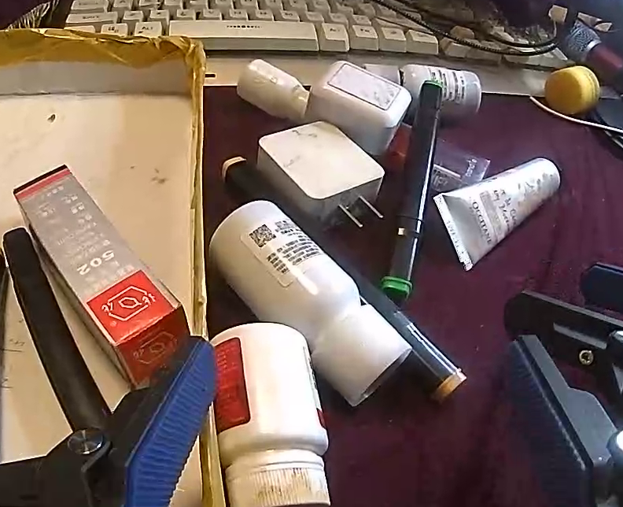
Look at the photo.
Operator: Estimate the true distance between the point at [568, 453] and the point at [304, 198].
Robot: Around 15.5 centimetres
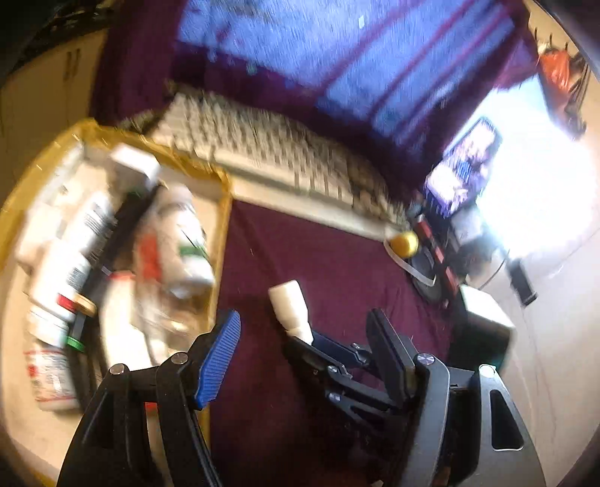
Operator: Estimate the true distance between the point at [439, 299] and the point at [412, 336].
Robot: Around 12.6 centimetres
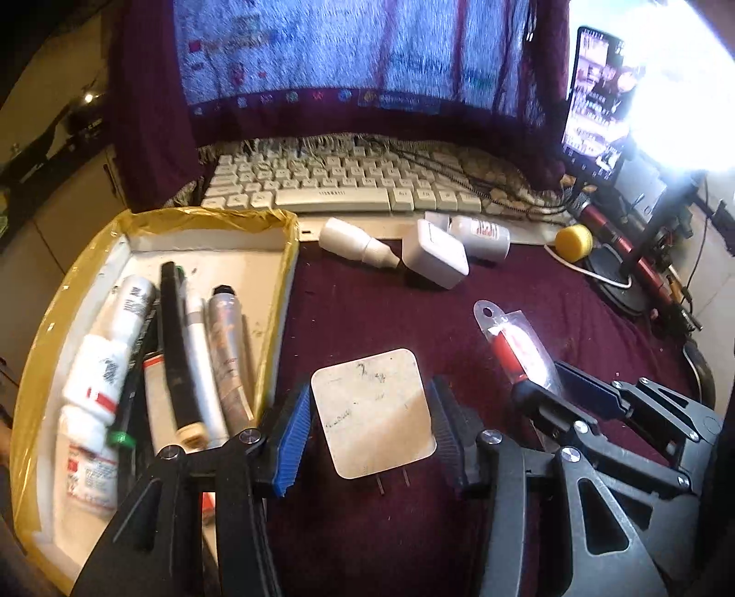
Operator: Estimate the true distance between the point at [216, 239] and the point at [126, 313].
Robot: Around 10.0 centimetres
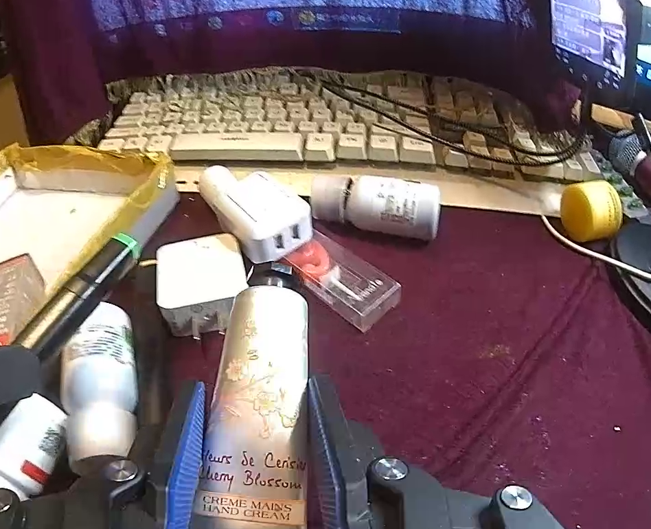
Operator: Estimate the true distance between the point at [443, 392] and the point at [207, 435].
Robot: Around 11.7 centimetres
